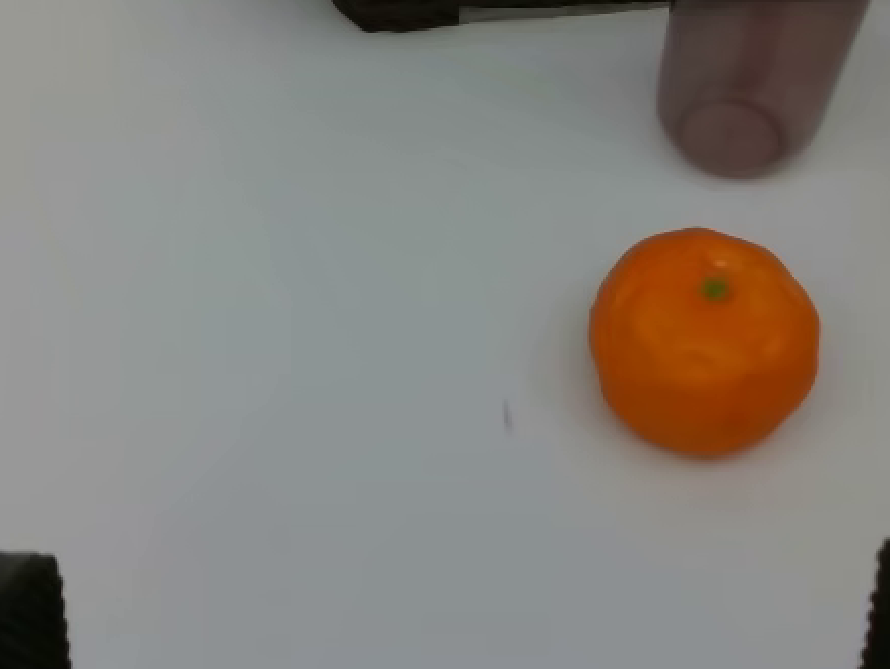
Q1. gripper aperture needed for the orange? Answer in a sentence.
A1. The orange measures 74mm across.

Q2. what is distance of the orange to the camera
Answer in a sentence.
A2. The estimated depth of the orange from the camera is 392mm.

